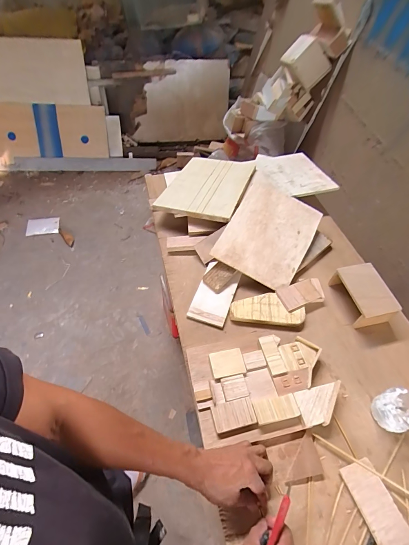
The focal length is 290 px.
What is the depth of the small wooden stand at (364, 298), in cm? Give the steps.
Opposite edges: (348, 265), (382, 323)
Actual span ≈ 15.7 cm
Span in pixels = √((382 - 348)² + (323 - 265)²) = 67 px
Distance from the camera = focal length · actual span / span in pixels = 290 · 15.7 / 67 = 68.0 cm
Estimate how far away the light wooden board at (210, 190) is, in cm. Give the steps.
Opposite edges: (152, 208), (254, 162)
Actual span ≈ 34.6 cm
Span in pixels = √((254 - 152)² + (208 - 162)²) = 112 px
Distance from the camera = focal length · actual span / span in pixels = 290 · 34.6 / 112 = 89.6 cm
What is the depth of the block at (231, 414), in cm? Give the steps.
Opposite edges: (213, 421), (253, 410)
Actual span ≈ 7.7 cm
Span in pixels = √((253 - 213)² + (421 - 410)²) = 41 px
Distance from the camera = focal length · actual span / span in pixels = 290 · 7.7 / 41 = 54.5 cm
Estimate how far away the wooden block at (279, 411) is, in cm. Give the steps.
Opposite edges: (255, 414), (297, 404)
Actual span ≈ 8.1 cm
Span in pixels = √((297 - 255)² + (414 - 404)²) = 43 px
Distance from the camera = focal length · actual span / span in pixels = 290 · 8.1 / 43 = 54.6 cm
